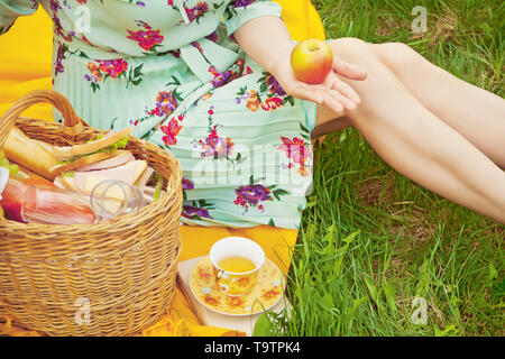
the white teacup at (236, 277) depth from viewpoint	5 ft.
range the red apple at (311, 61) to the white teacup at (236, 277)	1 ft.
